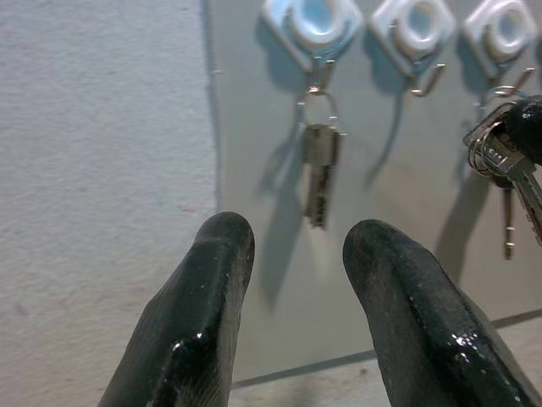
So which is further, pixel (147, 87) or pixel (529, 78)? pixel (529, 78)
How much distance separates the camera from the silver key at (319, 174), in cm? It's about 17.2 cm away.
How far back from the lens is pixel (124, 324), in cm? Roughly 18.2 cm.
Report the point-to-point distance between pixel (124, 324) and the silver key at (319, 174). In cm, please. About 12.9 cm.
